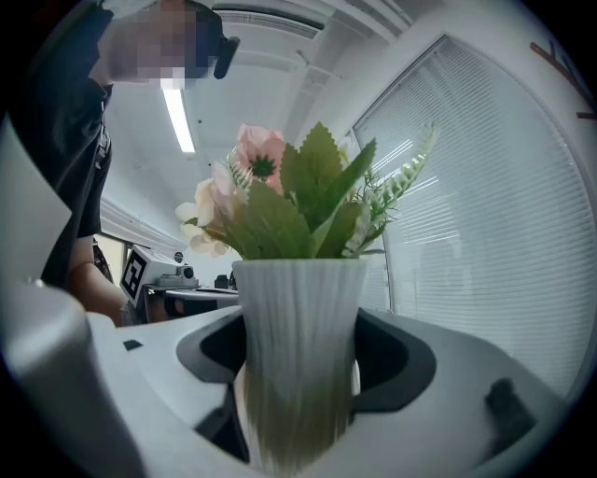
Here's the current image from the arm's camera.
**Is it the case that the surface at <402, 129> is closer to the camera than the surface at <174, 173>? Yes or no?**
Yes

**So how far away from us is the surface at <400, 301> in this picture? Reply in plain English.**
The depth is 2.3ft.

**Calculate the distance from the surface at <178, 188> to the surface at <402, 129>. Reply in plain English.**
It's about 15.0ft.

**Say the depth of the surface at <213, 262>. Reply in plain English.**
Roughly 12.8ft.

